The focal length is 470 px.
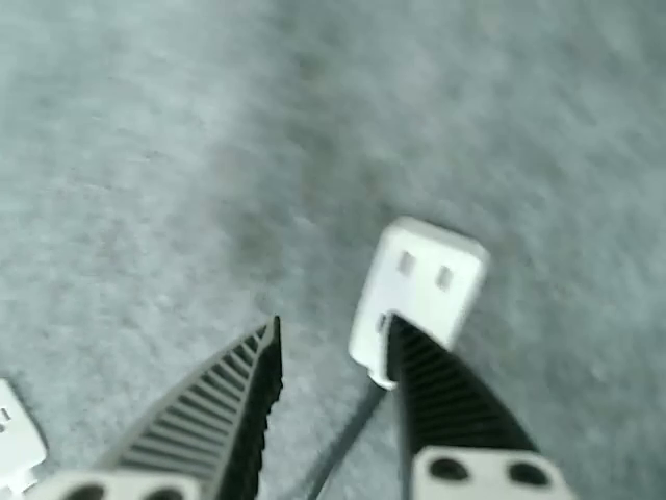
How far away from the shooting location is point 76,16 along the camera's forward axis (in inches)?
8.74

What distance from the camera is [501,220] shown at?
0.516 feet

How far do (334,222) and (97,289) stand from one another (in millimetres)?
129

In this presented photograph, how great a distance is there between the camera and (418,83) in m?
0.164

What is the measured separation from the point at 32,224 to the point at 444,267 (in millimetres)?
211

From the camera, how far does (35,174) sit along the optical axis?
0.240 m

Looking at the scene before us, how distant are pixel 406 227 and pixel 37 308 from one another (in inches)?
7.94

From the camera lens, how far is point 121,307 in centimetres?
22.5

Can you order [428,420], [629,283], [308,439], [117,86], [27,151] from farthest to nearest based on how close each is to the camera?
[27,151], [117,86], [308,439], [629,283], [428,420]

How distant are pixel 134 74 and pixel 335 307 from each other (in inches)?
5.48

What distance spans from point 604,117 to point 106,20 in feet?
0.690

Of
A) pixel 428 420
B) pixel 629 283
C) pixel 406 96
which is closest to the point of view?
pixel 428 420

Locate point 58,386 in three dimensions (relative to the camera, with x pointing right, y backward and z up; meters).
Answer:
(-0.142, -0.246, -0.071)

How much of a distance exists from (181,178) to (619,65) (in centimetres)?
16.7

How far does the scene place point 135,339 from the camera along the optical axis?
22.3 centimetres

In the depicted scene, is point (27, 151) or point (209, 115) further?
point (27, 151)

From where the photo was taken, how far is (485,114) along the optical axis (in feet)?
0.513

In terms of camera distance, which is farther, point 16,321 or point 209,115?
point 16,321

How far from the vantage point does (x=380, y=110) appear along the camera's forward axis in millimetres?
170

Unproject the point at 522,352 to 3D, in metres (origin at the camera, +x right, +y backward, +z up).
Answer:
(0.065, -0.158, -0.034)

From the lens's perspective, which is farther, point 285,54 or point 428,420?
point 285,54

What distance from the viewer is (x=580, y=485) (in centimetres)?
15.5

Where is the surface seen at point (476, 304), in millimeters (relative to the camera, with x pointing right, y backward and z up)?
(50, -163, -19)
